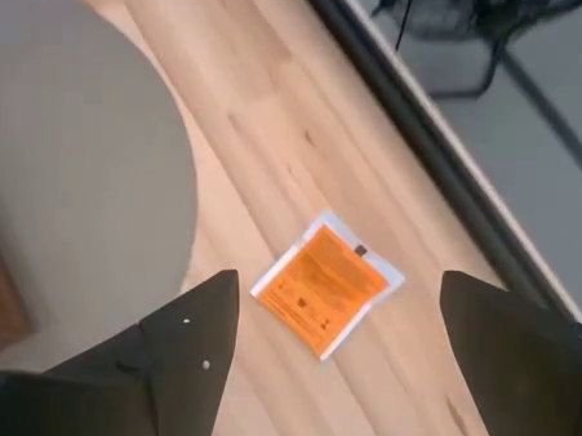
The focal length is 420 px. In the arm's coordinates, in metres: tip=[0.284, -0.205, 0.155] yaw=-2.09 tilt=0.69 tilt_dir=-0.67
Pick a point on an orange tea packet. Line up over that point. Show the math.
Orange tea packet: pixel (325, 283)
Going straight down, the gripper lands at: (289, 328)
Offset right in the image: about 0.024 m
Offset up in the image: about 0.029 m
Image right, in the arm's axes = (cos(yaw), sin(yaw)) = (cos(-2.09), sin(-2.09)) = (-0.496, -0.868)
Image up, in the arm's axes = (-sin(yaw), cos(yaw)) = (0.868, -0.496)
Move = offset right * image right + offset up * image up = 0.024 * (-0.496, -0.868) + 0.029 * (0.868, -0.496) = (0.013, -0.035) m
Goal = tip + move = (0.284, -0.205) + (0.013, -0.035) = (0.297, -0.240) m
Length of the move = sqrt(0.013^2 + (-0.035)^2) = 0.037 m
Lined up already (within 0.02 m)? 0.037 >= 0.02, so no
